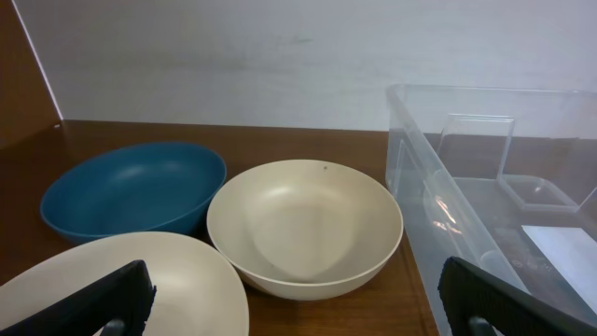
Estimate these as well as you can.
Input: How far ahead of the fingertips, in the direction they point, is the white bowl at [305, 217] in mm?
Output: 239 millimeters
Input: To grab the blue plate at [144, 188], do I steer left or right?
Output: left
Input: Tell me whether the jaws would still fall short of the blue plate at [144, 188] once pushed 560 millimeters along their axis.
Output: no
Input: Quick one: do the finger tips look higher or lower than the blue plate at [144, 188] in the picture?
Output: lower
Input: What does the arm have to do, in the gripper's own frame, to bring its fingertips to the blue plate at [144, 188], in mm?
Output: left 220 millimeters, down 140 millimeters and forward 299 millimeters
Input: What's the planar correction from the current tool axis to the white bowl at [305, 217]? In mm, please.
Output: right 7 millimeters and down 147 millimeters
